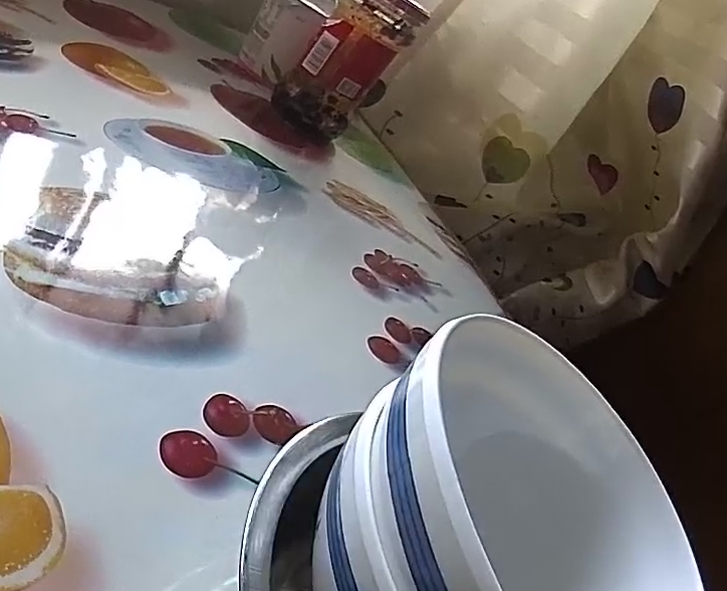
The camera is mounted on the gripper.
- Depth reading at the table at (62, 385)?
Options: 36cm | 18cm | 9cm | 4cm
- 18cm
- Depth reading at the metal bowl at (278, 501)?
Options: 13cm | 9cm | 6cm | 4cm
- 13cm
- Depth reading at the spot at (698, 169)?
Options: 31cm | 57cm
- 57cm
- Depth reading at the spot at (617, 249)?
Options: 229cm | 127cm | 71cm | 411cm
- 71cm
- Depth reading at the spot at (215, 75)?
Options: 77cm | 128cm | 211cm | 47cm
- 47cm
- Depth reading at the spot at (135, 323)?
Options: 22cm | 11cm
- 22cm
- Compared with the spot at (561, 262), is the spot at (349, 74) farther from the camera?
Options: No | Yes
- No
